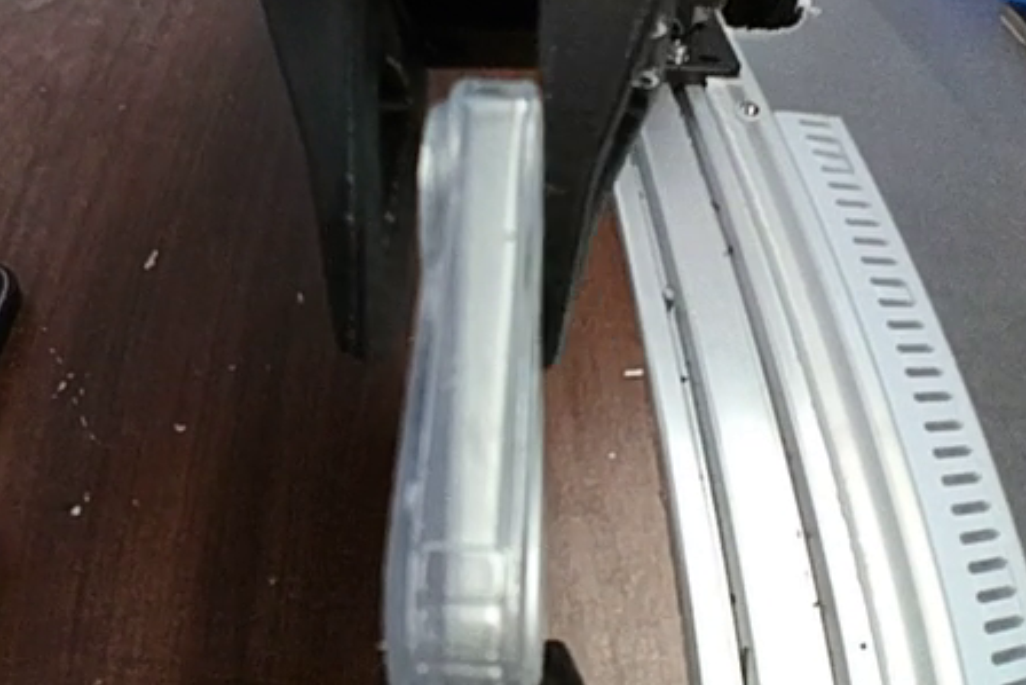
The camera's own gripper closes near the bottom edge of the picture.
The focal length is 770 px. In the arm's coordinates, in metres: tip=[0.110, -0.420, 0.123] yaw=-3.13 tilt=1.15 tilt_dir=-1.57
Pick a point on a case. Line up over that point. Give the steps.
Case: at (463, 562)
Where the gripper would land: (479, 678)
Gap right in the image: about -0.003 m
Gap up in the image: about -0.003 m
Image right, in the arm's axes = (cos(yaw), sin(yaw)) = (cos(-3.13), sin(-3.13)) = (-1.000, -0.012)
Image up, in the arm's axes = (-sin(yaw), cos(yaw)) = (0.012, -1.000)
Move = gap right * image right + gap up * image up = -0.003 * (-1.000, -0.012) + (-0.003) * (0.012, -1.000) = (0.003, 0.003) m
New position = tip + move = (0.110, -0.420) + (0.003, 0.003) = (0.113, -0.417) m
Distance to move = sqrt(0.003^2 + 0.003^2) = 0.004 m
Lined up to begin with (within 0.02 m)? 0.004 < 0.02, so yes
